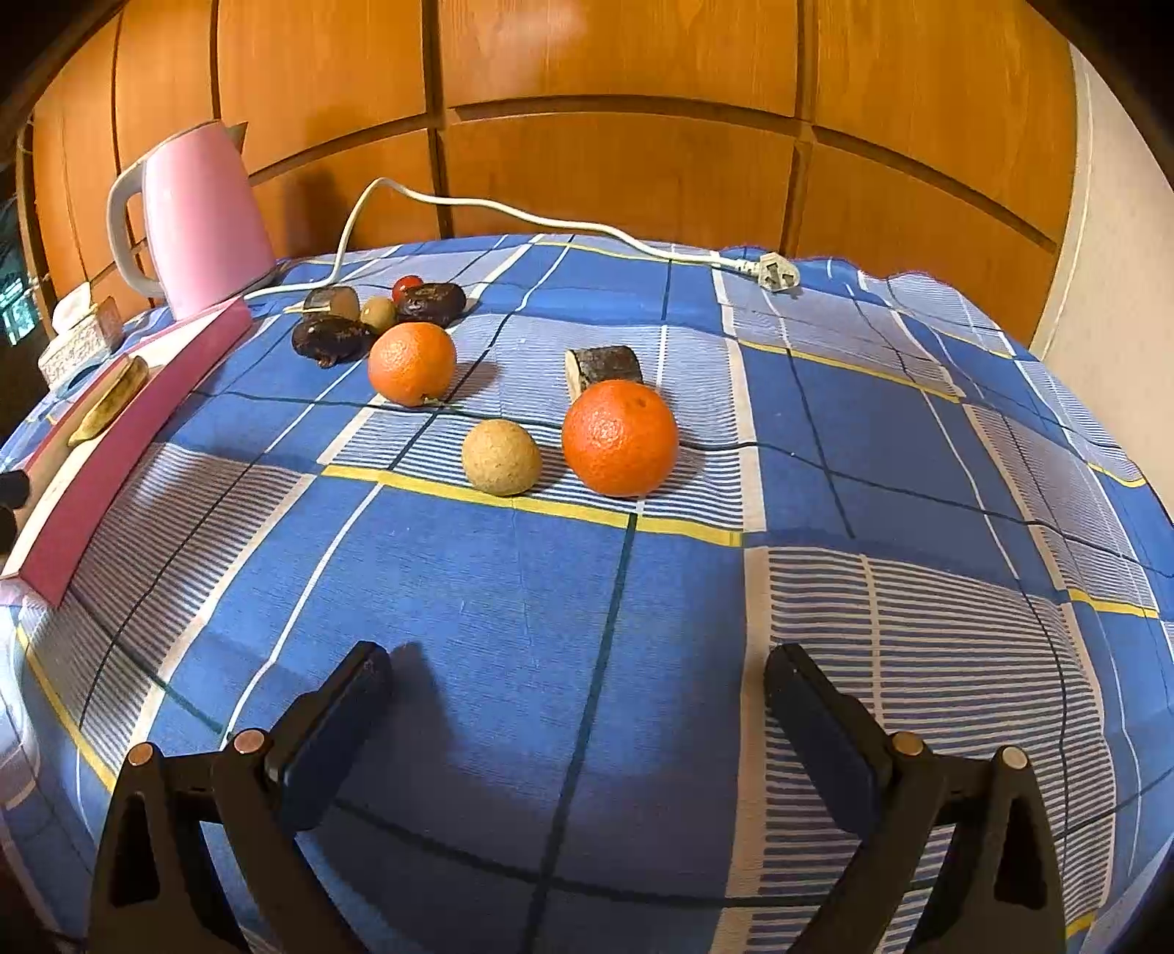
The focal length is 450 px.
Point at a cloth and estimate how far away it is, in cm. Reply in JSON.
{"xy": [886, 492], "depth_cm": 15.8}
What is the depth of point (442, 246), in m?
0.40
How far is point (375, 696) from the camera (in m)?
0.09
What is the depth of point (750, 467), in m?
0.17
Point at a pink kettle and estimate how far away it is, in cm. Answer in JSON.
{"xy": [226, 260], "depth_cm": 31.6}
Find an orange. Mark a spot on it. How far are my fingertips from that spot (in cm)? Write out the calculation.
Where the fingertips would meet: at (581, 637), depth ≈ 12.9 cm
Orange: at (621, 428), depth ≈ 13.6 cm
Forward = object depth - fingertip depth = 13.6 - 12.9 = 0.7 cm
Right of the fingertips ≈ 1.2 cm
Down from the fingertips ≈ -6.2 cm
Total distance = sqrt(forward^2 + right^2 + down^2) = sqrt(0.7^2 + 1.2^2 + (-6.2)^2) = 6.4 cm
